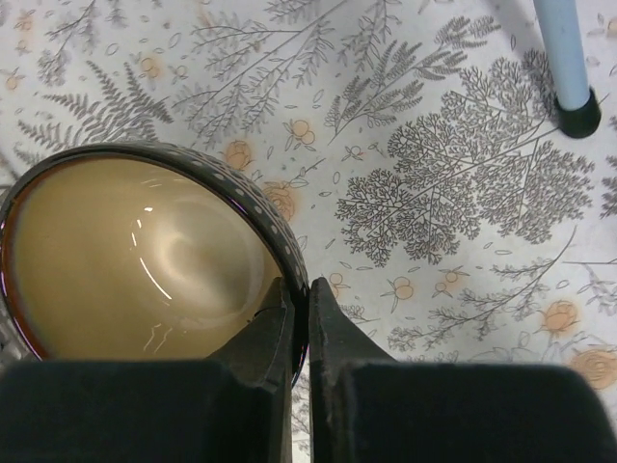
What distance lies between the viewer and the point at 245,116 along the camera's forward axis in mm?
263

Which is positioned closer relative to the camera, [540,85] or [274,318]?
[274,318]

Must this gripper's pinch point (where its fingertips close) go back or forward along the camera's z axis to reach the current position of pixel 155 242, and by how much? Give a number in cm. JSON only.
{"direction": "forward", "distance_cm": 2.3}

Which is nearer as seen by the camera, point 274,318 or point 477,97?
point 274,318

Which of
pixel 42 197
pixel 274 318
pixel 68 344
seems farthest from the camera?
pixel 68 344

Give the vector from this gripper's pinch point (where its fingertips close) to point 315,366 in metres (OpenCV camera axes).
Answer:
(0.003, 0.003, -0.077)

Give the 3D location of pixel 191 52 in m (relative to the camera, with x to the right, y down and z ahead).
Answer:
(-0.074, -0.113, 0.262)

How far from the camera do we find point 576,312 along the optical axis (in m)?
0.247

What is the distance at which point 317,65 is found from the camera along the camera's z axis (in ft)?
0.818

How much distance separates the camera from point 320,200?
264 mm

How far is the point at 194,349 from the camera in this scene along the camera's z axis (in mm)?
179

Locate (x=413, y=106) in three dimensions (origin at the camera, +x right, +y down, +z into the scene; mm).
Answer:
(61, -73, 244)

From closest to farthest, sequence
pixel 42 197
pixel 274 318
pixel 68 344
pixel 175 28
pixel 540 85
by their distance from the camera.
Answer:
1. pixel 274 318
2. pixel 42 197
3. pixel 68 344
4. pixel 540 85
5. pixel 175 28

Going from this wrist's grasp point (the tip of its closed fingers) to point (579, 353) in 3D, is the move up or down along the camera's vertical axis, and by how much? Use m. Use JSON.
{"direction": "down", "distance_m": 0.054}

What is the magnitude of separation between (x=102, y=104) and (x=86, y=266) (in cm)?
16.1

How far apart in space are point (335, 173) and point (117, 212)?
0.137 meters

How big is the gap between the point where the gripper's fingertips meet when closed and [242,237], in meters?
0.034

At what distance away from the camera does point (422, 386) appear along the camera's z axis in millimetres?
32

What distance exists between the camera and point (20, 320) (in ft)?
0.498

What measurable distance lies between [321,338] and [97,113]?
0.863ft

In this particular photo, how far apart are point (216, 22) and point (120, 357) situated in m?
0.200

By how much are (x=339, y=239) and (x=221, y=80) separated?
125 mm

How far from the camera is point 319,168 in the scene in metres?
0.260

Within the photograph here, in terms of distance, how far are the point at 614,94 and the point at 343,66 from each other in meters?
0.147

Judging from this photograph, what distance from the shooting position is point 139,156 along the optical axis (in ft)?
0.392

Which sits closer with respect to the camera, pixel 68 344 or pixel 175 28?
pixel 68 344

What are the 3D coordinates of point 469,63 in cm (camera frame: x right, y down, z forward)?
(9.0, -9.4, 23.4)
